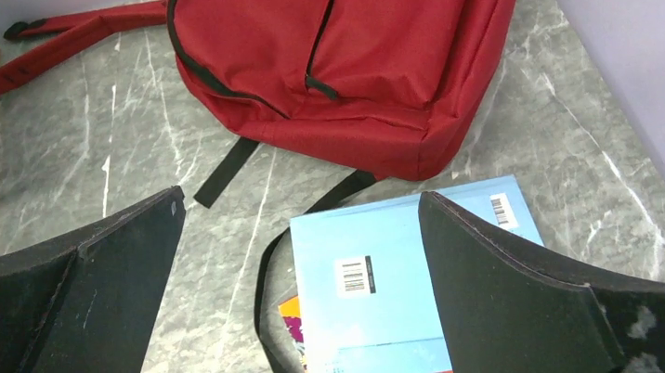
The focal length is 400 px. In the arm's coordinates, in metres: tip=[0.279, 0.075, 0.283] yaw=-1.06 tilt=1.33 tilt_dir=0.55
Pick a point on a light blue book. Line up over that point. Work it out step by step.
Light blue book: at (371, 327)
Where the gripper would land: (352, 284)
Gap right in the image ≈ 0.015 m
Gap up in the image ≈ -0.034 m
Image right, in the arm's axes = (cos(yaw), sin(yaw)) = (cos(-1.06), sin(-1.06)) = (0.489, -0.872)
Image up, in the arm's axes = (-sin(yaw), cos(yaw)) = (0.872, 0.489)
Move = gap right × image right + gap up × image up = 0.015 × (0.489, -0.872) + (-0.034) × (0.872, 0.489) = (-0.022, -0.030) m
New position = tip + move = (0.279, 0.075) + (-0.022, -0.030) = (0.257, 0.045) m
Length of the move = √((-0.022)² + (-0.030)²) = 0.037 m
Already lined up (within 0.02 m)? 0.037 ≥ 0.02, so no
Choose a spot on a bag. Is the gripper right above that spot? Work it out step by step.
Bag: at (338, 24)
Where the gripper would land: (352, 284)
Gap right in the image ≈ -0.001 m
Gap up in the image ≈ 0.266 m
Image right, in the arm's axes = (cos(yaw), sin(yaw)) = (cos(-1.06), sin(-1.06)) = (0.489, -0.872)
Image up, in the arm's axes = (-sin(yaw), cos(yaw)) = (0.872, 0.489)
Move = gap right × image right + gap up × image up = -0.001 × (0.489, -0.872) + 0.266 × (0.872, 0.489) = (0.231, 0.131) m
New position = tip + move = (0.279, 0.075) + (0.231, 0.131) = (0.510, 0.206) m
Length of the move = √(0.231² + 0.131²) = 0.266 m
Lined up (within 0.02 m)? 0.266 ≥ 0.02, so no
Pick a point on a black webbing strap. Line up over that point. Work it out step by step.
Black webbing strap: at (242, 149)
Where the gripper would land: (352, 284)
Gap right in the image ≈ -0.128 m
Gap up in the image ≈ 0.164 m
Image right, in the arm's axes = (cos(yaw), sin(yaw)) = (cos(-1.06), sin(-1.06)) = (0.489, -0.872)
Image up, in the arm's axes = (-sin(yaw), cos(yaw)) = (0.872, 0.489)
Move = gap right × image right + gap up × image up = -0.128 × (0.489, -0.872) + 0.164 × (0.872, 0.489) = (0.080, 0.192) m
New position = tip + move = (0.279, 0.075) + (0.080, 0.192) = (0.359, 0.267) m
Length of the move = √(0.080² + 0.192²) = 0.208 m
Already lined up (within 0.02 m)? 0.208 ≥ 0.02, so no
